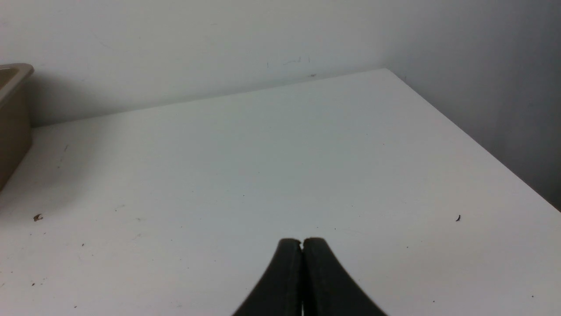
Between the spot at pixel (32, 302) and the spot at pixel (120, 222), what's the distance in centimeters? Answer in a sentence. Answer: Measured point to point, the spot at pixel (32, 302) and the spot at pixel (120, 222) are 9.2 centimeters apart.
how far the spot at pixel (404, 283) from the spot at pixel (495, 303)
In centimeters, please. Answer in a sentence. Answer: Taking depth into account, the spot at pixel (404, 283) and the spot at pixel (495, 303) are 5.9 centimeters apart.
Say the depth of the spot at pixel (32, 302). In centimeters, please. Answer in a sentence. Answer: The camera sees the spot at pixel (32, 302) at a depth of 30.0 centimeters.
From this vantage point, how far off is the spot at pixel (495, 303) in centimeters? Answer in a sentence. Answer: The spot at pixel (495, 303) is at a depth of 26.8 centimeters.
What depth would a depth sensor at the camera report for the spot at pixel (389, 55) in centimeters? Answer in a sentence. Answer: The spot at pixel (389, 55) is at a depth of 60.4 centimeters.
